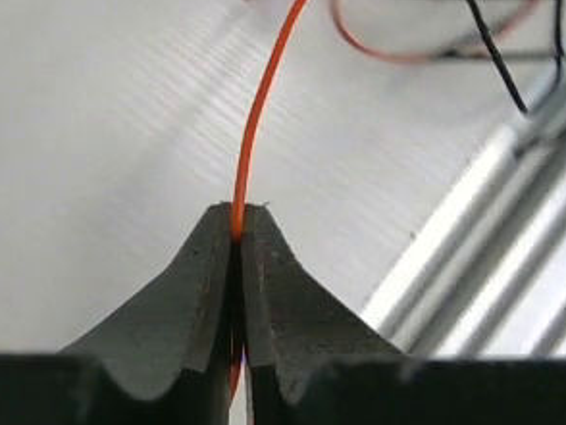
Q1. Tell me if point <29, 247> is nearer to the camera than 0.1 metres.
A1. No.

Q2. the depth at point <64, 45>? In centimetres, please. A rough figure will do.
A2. 34 centimetres.

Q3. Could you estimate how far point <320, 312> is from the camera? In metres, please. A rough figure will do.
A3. 0.09 metres.

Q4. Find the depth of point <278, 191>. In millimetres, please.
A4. 361 millimetres.

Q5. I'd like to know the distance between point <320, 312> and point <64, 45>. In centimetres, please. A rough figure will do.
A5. 29 centimetres.

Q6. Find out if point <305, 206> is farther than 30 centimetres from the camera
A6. Yes.

